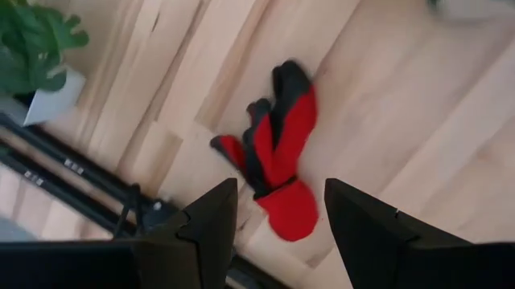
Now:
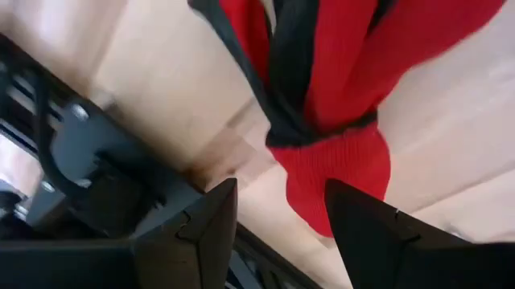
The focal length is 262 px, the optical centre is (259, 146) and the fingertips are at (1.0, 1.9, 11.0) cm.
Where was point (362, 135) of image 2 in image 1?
[292, 185]
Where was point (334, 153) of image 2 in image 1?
[280, 198]
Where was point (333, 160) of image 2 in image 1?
[281, 201]
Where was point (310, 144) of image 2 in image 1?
[270, 194]
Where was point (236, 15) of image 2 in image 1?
[230, 148]
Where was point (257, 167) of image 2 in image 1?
[255, 221]
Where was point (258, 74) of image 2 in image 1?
[243, 170]
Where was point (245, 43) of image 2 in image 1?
[235, 158]
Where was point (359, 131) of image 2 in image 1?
[290, 184]
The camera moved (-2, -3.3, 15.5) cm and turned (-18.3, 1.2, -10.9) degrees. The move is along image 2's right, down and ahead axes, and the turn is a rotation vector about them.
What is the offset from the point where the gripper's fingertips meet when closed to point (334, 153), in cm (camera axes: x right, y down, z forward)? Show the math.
Match in image 1: (280, 198)
Lens distortion: small
Without the rotation = (280, 198) rotated by (18.3, -1.2, 10.9) degrees = (272, 116)
Shift in x = 272 - 334 = -62 px
Pixels from centre = 272 - 259 = 13 px
Depth = (focal length · move right - pixels from centre · move ahead) / shift = (262 · (-2) - 13 · 15.5) / (-62) = (-524 - 201.5) / (-62) = -725.5 / (-62) = 11.7 cm
Right of the camera = (x - centre x) · depth / focal length = (334 - 259) · 11.7 / 262 = 3.3 cm
Down from the camera = (y - centre y) · depth / focal length = (153 - 146) · 11.7 / 262 = 0.3 cm
From the fingertips = (right, down, depth) - fingertips = (3.3, 0.3, 11.7) - (1.0, 1.9, 11.0) = (2.3, -1.6, 0.7) cm
Between the fingers? maybe
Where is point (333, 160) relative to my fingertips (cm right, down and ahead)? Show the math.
Match in image 1: (281, 201)
Lens distortion: small
Without the rotation = (281, 201) rotated by (18.3, -1.2, 10.9) degrees = (272, 119)
Shift in x = 272 - 333 = -61 px
Pixels from centre = 272 - 259 = 13 px
Depth = (focal length · move right - pixels from centre · move ahead) / shift = (262 · (-2) - 13 · 15.5) / (-61) = (-524 - 201.5) / (-61) = -725.5 / (-61) = 11.9 cm
Right of the camera = (x - centre x) · depth / focal length = (333 - 259) · 11.9 / 262 = 3.4 cm
Down from the camera = (y - centre y) · depth / focal length = (160 - 146) · 11.9 / 262 = 0.6 cm
From the fingertips = (right, down, depth) - fingertips = (3.4, 0.6, 11.9) - (1.0, 1.9, 11.0) = (2.4, -1.3, 0.9) cm
Between the fingers? maybe
